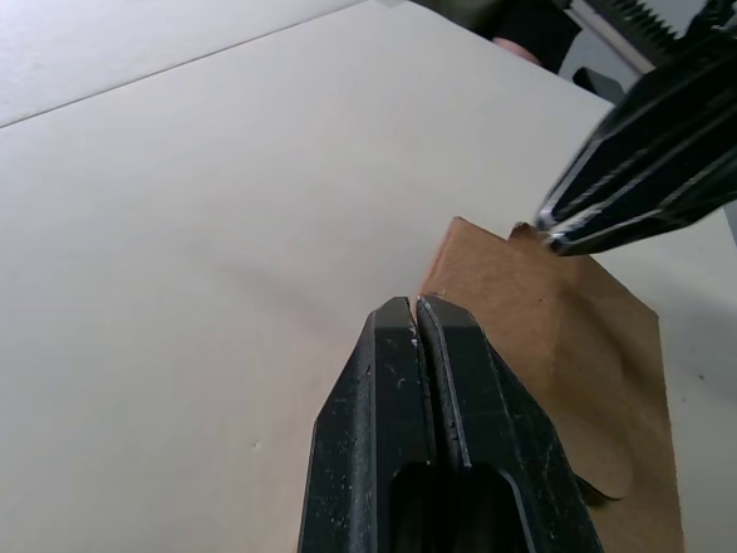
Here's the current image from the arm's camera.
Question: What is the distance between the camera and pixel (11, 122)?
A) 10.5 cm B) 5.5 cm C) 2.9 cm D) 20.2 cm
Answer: D)

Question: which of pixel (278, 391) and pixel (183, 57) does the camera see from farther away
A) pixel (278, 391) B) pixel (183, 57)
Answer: B)

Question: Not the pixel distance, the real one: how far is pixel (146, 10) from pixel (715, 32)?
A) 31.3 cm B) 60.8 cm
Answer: A)

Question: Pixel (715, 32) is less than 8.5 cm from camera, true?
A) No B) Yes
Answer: A)

